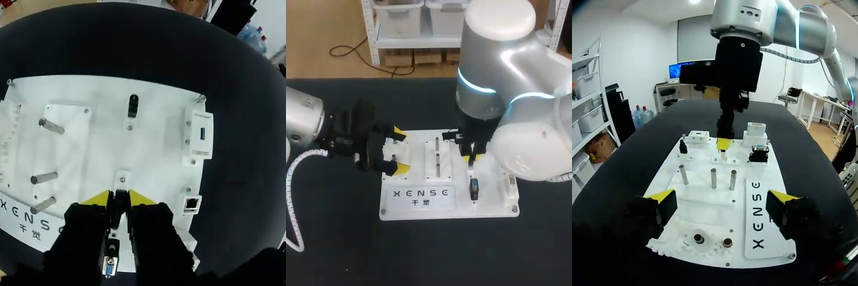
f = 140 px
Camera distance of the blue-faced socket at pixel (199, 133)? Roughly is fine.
I'd say 134 millimetres.

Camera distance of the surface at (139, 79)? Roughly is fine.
I'd say 161 millimetres.

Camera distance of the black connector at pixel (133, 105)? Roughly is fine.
I'd say 113 millimetres.

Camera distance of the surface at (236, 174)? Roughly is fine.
I'd say 164 millimetres.

